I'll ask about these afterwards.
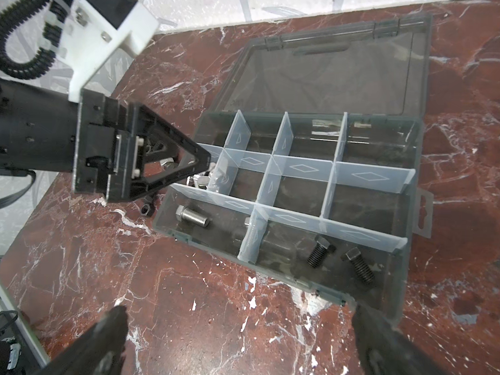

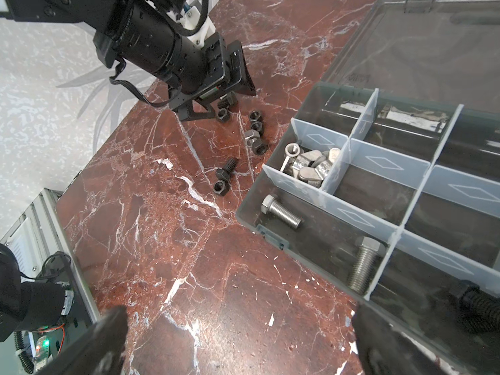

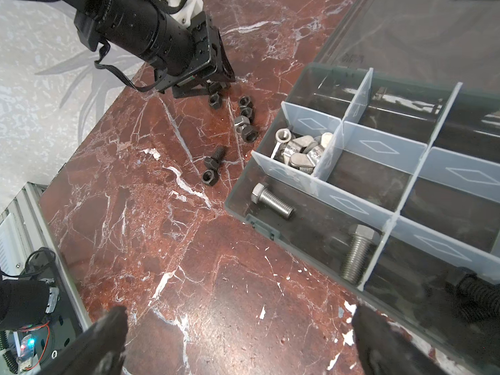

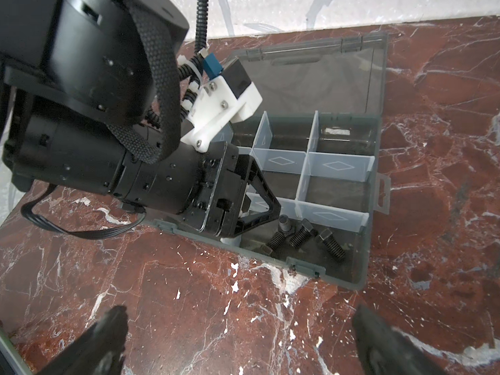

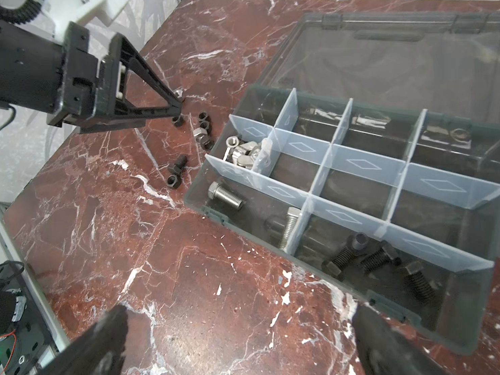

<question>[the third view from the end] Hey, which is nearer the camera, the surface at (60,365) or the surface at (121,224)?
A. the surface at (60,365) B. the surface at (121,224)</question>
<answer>A</answer>
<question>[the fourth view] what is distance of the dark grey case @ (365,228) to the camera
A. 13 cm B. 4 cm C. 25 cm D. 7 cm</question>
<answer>C</answer>
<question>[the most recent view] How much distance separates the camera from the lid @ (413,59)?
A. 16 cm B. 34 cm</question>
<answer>B</answer>
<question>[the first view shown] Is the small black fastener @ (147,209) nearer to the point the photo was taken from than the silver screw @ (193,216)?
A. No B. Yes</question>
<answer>A</answer>
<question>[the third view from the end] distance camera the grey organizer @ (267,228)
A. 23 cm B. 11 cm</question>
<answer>A</answer>
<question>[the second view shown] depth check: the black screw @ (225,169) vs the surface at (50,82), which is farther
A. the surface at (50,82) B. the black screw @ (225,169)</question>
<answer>A</answer>
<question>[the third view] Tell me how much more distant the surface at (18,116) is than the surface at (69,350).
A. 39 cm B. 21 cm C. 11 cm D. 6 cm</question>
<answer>A</answer>
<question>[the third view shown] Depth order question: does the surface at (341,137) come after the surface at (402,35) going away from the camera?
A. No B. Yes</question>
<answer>A</answer>
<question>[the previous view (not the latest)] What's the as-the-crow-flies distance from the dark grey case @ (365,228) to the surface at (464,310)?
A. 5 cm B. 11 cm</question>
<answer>B</answer>
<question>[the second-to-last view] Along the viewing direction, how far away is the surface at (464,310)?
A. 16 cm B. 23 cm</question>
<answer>B</answer>
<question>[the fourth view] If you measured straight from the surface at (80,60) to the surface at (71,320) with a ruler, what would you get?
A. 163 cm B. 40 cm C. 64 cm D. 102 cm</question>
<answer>B</answer>
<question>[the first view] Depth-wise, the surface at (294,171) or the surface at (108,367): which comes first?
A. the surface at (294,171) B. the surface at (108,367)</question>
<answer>B</answer>
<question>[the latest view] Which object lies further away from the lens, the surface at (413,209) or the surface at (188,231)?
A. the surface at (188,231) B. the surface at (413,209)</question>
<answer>A</answer>
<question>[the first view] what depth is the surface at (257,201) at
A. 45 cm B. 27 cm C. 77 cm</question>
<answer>B</answer>
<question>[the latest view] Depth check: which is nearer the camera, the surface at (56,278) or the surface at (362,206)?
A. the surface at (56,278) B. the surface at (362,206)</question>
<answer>B</answer>
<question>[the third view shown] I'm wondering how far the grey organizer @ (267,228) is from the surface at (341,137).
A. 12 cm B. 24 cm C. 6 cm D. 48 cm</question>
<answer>A</answer>
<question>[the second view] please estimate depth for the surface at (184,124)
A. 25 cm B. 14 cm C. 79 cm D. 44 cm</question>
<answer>D</answer>
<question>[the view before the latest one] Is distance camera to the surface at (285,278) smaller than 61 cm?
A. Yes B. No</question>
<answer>A</answer>
